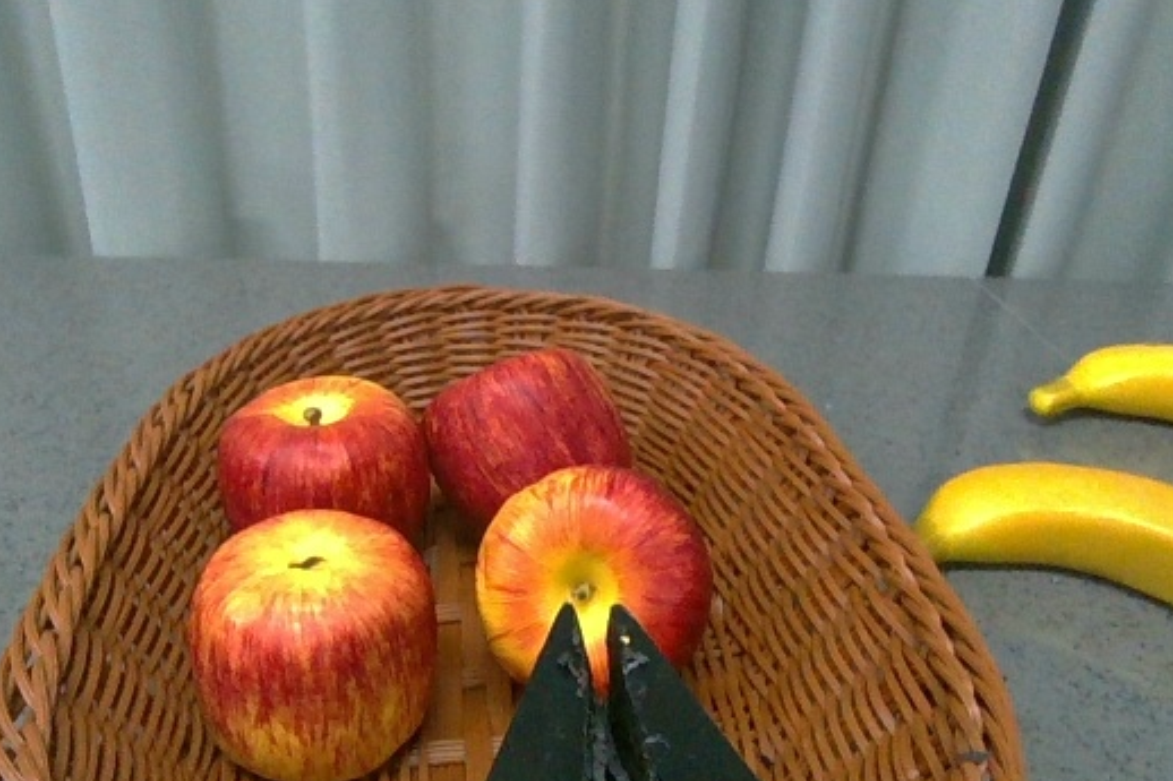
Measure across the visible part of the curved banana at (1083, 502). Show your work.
Physical size ≈ 4.1 cm
Opposite edges: (1068, 567), (1092, 466)
Size in pixels = √((1092 − 1068)² + (567 − 466)²) = 104 px
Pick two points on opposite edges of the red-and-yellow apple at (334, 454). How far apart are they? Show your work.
Physical size ≈ 6.8 cm
Opposite edges: (218, 447), (425, 460)
Size in pixels = √((425 − 218)² + (460 − 447)²) = 207 px
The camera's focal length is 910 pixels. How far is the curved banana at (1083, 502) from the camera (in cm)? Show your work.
Distance from the camera = focal length × physical size / size in pixels = 910 × 4.1 / 104 = 35.9 cm
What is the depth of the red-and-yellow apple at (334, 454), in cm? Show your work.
Distance from the camera = focal length × physical size / size in pixels = 910 × 6.8 / 207 = 29.9 cm
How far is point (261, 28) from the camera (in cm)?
59.9
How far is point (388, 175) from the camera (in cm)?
63.2
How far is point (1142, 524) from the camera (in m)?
0.33
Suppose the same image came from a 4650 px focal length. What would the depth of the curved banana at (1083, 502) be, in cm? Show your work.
Distance from the camera = focal length × physical size / size in pixels = 4650 × 4.1 / 104 = 183.3 cm
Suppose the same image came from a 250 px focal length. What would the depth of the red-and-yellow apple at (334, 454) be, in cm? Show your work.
Distance from the camera = focal length × physical size / size in pixels = 250 × 6.8 / 207 = 8.2 cm
